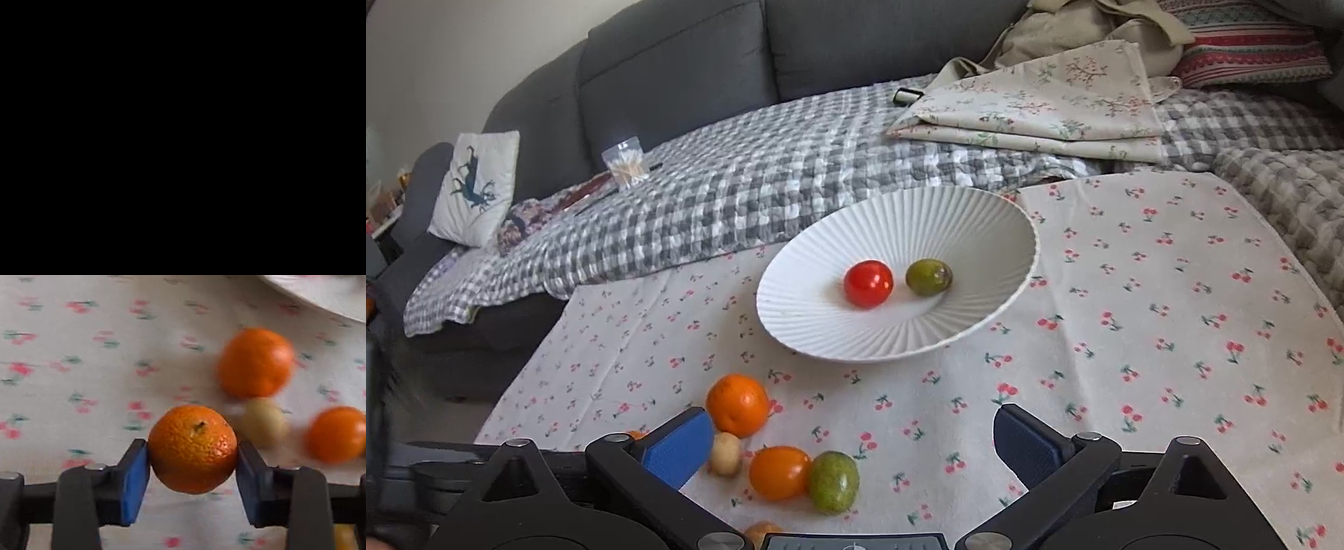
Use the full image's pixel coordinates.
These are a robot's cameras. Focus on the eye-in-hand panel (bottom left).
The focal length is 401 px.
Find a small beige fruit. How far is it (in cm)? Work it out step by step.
Location: (264, 424)
Opposite edges: (243, 403), (280, 444)
Size in the image = √((280 - 243)² + (444 - 403)²) = 55 px
Physical size ≈ 3.0 cm
Depth = focal length · physical size / size in the image = 401 · 3.0 / 55 = 21.9 cm
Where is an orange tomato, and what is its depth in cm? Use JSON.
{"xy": [340, 434], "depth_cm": 20.7}
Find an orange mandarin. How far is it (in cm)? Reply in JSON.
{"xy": [194, 448], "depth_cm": 12.9}
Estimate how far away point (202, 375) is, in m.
0.24
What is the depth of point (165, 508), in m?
0.19
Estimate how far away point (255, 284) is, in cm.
30.8
